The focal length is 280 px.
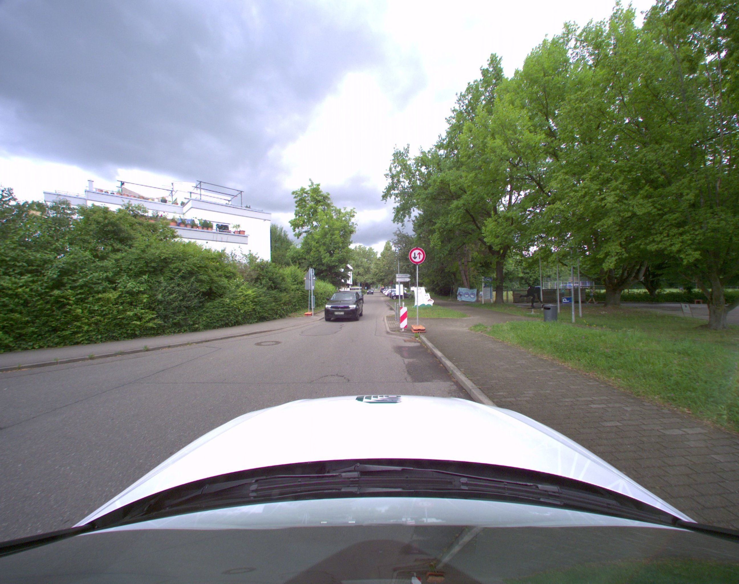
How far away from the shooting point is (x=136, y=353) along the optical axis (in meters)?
7.12

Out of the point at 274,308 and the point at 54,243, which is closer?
the point at 54,243

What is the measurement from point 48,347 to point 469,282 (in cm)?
3853

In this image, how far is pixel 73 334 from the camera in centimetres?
763

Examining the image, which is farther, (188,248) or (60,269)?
(188,248)

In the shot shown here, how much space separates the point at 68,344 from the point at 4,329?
46.5 inches

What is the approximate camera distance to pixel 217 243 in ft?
61.3

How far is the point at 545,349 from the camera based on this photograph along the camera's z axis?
5.75 meters

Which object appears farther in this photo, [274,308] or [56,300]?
[274,308]

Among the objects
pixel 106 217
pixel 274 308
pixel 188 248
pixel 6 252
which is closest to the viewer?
pixel 6 252

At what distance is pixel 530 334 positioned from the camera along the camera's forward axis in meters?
7.08

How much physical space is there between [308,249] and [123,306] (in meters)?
25.8

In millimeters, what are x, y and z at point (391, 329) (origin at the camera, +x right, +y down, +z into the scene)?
(623, 1478, 10603)

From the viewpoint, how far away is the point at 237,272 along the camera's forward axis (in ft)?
45.6

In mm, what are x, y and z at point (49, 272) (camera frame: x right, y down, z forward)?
(-8568, -467, 7284)

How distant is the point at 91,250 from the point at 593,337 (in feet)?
45.0

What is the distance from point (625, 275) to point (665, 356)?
21.4m

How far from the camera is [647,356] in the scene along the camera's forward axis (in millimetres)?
4234

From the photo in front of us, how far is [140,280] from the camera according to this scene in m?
9.01

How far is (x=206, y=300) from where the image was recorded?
11.4 metres

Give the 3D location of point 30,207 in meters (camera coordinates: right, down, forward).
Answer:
(-10.01, -2.37, 8.04)

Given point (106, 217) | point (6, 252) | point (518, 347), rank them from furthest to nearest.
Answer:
point (106, 217)
point (6, 252)
point (518, 347)

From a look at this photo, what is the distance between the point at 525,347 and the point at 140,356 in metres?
9.21
